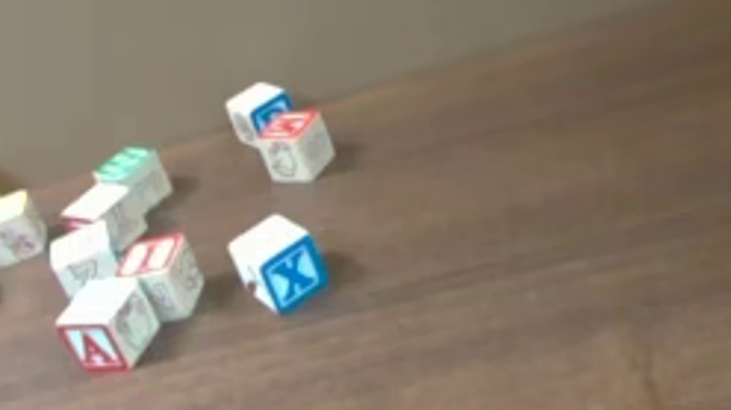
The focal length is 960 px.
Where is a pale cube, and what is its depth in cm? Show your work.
Location: (107, 322)
Opposite edges: (75, 359), (142, 292)
Apparent size = sqrt((142 - 75)**2 + (359 - 292)**2) = 95 px
True size ~ 4.4 cm
Depth = focal length * true size / apparent size = 960 * 4.4 / 95 = 44.5 cm
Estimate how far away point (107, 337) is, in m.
0.43
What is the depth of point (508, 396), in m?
0.35
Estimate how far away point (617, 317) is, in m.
0.37
